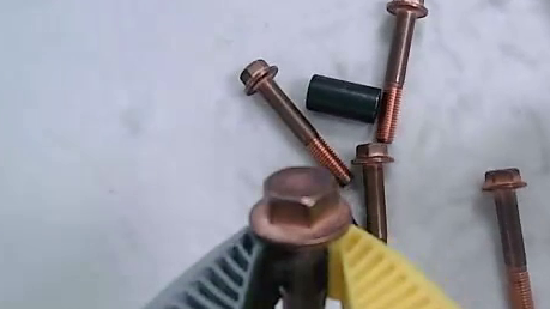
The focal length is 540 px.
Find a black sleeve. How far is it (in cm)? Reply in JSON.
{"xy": [342, 97], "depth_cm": 26.0}
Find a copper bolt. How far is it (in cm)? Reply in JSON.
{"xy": [302, 292], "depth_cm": 11.6}
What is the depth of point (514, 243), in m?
0.248
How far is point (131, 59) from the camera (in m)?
0.287
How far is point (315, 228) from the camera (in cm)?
11.4
